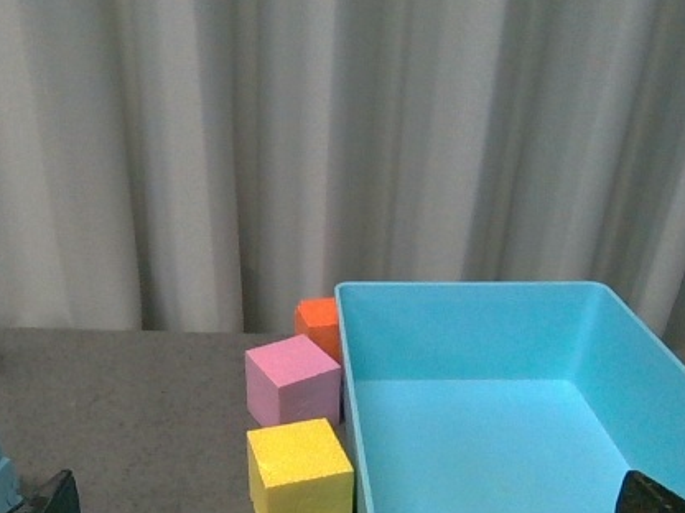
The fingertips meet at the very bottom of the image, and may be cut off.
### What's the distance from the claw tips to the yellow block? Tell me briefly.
Approximately 13.1 inches.

